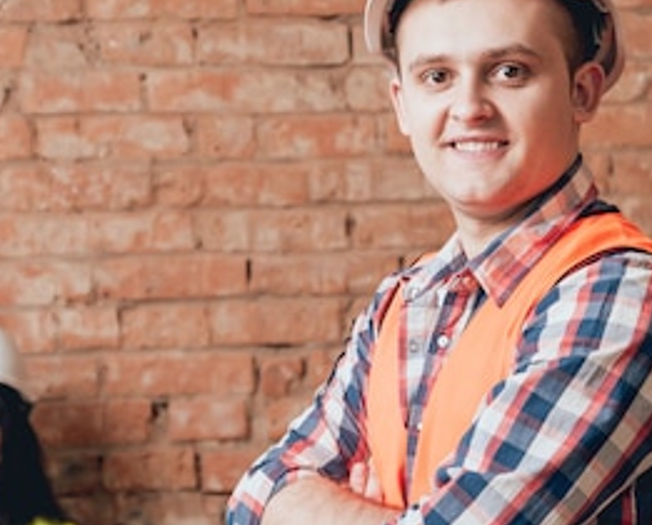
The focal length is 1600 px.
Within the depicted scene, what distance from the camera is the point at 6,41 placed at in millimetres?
3136

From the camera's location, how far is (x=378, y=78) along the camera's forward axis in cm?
318

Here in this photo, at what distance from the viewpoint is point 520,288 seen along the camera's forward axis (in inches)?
53.8

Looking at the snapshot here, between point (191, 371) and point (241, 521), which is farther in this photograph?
point (191, 371)

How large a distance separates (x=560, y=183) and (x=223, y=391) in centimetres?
177

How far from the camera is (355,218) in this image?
3.17 meters

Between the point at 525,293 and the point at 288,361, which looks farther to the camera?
the point at 288,361

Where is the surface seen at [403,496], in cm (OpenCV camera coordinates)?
(7, 21, 144)

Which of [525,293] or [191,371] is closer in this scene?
[525,293]

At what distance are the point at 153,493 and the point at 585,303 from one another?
196 cm

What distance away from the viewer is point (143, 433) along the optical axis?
10.3 feet

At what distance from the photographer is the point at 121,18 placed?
3.16 meters

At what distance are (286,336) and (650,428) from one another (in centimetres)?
191

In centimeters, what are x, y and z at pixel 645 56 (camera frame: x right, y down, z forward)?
(63, -41, 324)

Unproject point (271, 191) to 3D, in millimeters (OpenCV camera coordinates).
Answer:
(-108, -138, 3165)

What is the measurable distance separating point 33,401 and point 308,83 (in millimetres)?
820

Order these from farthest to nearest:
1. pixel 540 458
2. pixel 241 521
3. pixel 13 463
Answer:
pixel 13 463, pixel 241 521, pixel 540 458

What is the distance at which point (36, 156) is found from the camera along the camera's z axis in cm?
313

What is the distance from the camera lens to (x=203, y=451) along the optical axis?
313cm

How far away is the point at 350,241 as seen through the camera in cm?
317

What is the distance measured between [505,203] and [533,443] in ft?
0.84

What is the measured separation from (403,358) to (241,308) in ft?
5.55

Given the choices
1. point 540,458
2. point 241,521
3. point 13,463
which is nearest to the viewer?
point 540,458
